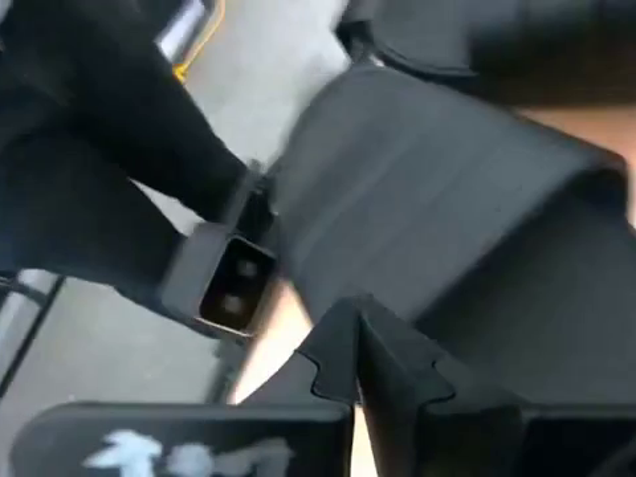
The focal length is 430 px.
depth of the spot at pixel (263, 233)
about 213 millimeters
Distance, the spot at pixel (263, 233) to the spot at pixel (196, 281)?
about 41 millimeters
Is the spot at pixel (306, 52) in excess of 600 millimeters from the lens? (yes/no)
yes
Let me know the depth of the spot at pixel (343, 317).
about 90 millimeters
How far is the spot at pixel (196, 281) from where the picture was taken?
about 190 millimeters
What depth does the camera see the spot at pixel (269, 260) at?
about 214 millimeters
